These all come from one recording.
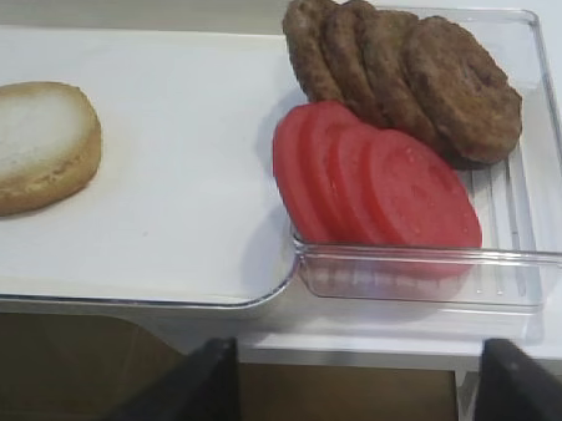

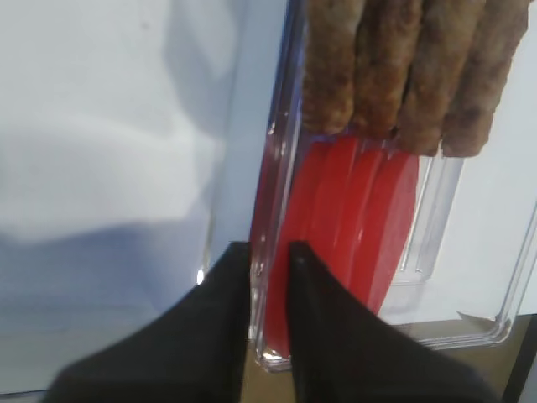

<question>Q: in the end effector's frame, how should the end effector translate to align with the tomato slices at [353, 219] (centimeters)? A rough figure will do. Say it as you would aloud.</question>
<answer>three centimetres right, then one centimetre up</answer>
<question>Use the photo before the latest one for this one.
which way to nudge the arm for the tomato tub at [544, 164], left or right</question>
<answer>right</answer>
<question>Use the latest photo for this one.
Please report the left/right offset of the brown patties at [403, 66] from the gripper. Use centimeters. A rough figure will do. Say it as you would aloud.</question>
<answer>four centimetres right</answer>
